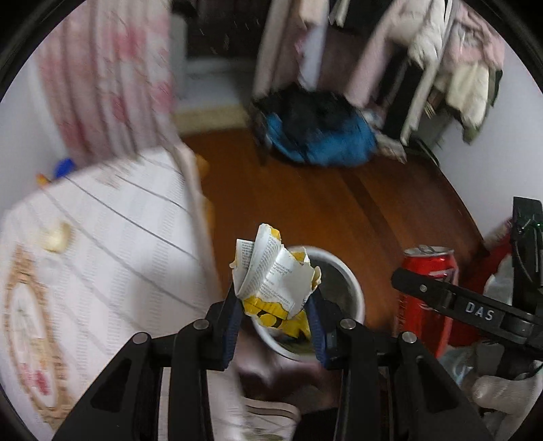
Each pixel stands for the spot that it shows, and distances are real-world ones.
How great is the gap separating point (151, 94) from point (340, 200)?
3.171 ft

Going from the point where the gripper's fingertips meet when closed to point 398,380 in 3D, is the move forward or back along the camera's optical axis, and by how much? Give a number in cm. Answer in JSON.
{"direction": "back", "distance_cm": 8.0}

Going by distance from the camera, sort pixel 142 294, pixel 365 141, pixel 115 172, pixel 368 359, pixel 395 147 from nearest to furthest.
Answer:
pixel 368 359 < pixel 142 294 < pixel 115 172 < pixel 365 141 < pixel 395 147

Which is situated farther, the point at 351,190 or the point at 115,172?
the point at 351,190

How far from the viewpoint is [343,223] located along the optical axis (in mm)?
858

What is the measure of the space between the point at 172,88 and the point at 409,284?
0.999m

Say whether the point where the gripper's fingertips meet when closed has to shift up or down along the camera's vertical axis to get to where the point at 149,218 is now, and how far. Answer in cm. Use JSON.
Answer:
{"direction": "up", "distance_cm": 5.2}

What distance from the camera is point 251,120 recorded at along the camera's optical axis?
1150 mm

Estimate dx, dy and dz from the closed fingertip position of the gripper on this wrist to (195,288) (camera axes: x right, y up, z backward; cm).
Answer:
(-9.2, -3.4, -9.8)

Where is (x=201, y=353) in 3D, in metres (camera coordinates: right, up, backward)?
(-0.027, -0.047, -0.066)

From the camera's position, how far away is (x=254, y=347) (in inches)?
22.27

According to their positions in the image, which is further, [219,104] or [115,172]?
[219,104]

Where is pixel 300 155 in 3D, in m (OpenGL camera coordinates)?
(0.124, 0.336, -0.884)

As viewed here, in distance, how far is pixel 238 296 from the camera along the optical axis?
0.103 metres

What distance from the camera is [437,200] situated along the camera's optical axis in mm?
1127

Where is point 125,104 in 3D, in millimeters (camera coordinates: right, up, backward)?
(-605, 516, -570)

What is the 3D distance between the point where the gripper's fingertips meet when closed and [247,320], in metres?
0.542

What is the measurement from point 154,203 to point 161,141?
770 mm

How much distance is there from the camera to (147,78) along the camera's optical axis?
1.785 feet

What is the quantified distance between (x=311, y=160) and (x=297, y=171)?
0.314 ft

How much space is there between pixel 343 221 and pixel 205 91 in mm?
1447

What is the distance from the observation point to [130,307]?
0.197 m

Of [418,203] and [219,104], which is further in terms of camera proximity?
[219,104]

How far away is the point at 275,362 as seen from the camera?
1.809 ft

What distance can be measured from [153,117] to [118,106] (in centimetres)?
18.4

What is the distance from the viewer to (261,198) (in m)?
0.854

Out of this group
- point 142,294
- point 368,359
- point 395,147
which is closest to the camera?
point 368,359
